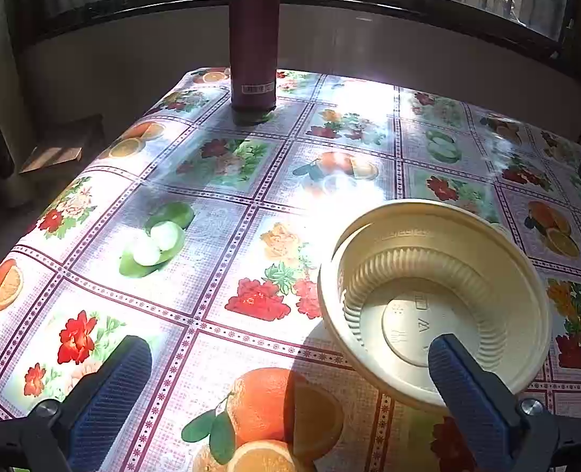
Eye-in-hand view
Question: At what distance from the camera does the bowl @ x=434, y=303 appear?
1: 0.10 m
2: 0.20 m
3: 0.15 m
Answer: 2

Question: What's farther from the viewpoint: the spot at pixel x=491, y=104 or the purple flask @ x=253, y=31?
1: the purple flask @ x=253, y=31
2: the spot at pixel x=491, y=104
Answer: 2

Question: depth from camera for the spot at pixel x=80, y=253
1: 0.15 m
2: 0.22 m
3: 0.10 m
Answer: 2

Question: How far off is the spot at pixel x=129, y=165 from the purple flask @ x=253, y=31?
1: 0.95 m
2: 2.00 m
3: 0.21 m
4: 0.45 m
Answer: 3

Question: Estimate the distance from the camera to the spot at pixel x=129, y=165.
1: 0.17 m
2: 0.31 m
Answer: 2

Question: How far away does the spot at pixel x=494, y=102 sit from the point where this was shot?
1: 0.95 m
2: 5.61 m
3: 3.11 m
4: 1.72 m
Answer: 1

